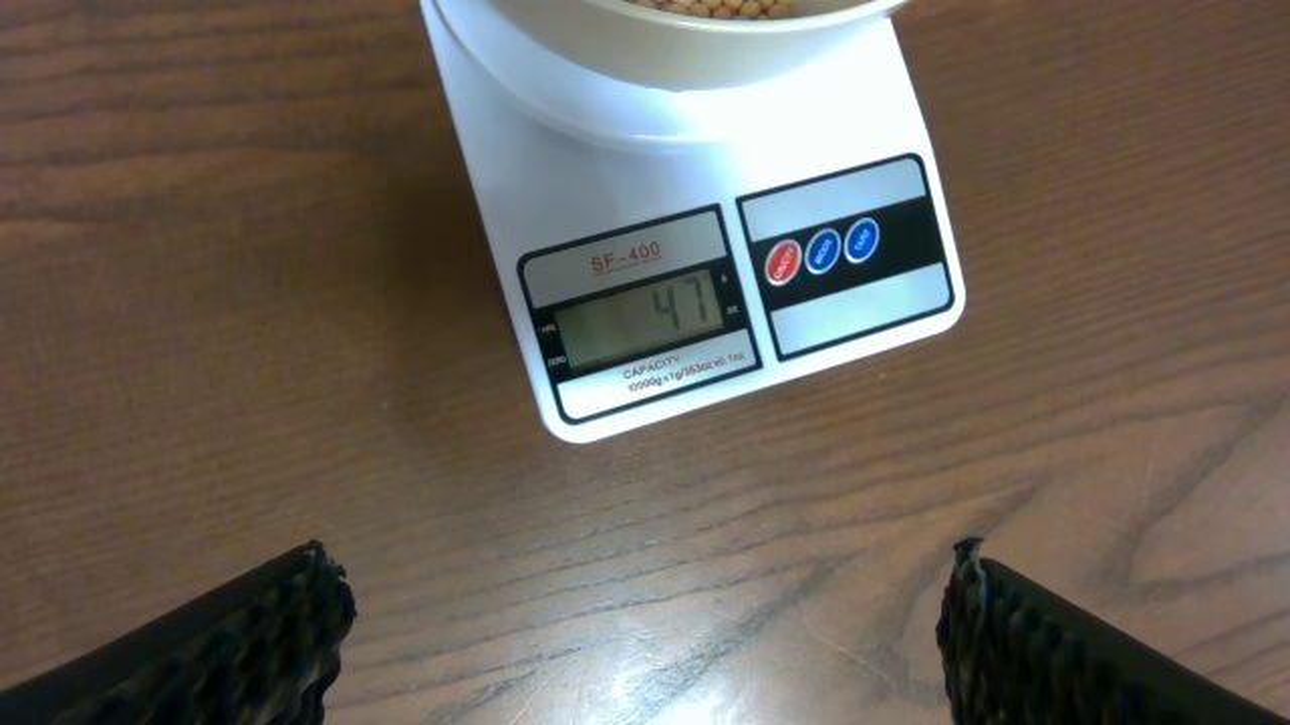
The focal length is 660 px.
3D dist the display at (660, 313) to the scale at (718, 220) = 0.035 m
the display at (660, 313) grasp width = 0.019 m
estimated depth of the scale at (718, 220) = 0.210 m
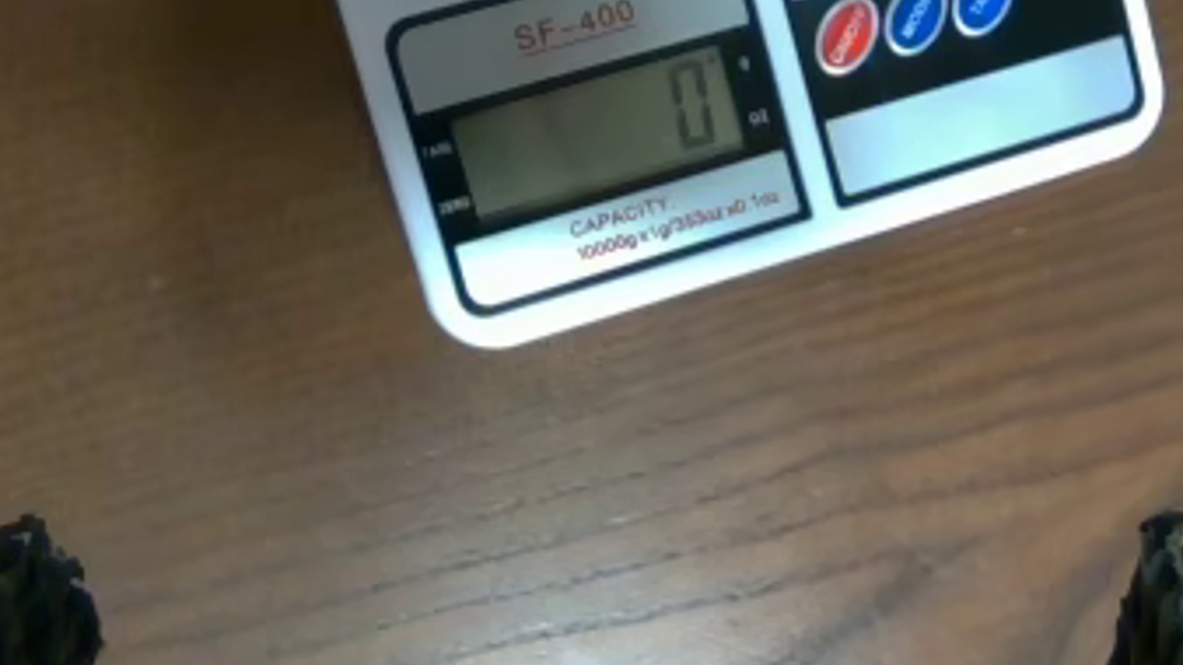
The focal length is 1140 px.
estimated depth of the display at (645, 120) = 0.210 m
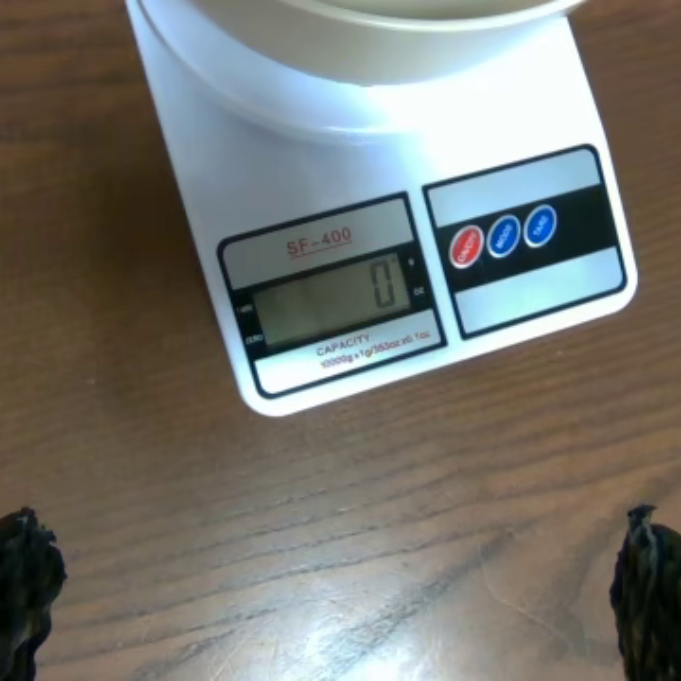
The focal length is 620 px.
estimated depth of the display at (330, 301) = 0.208 m
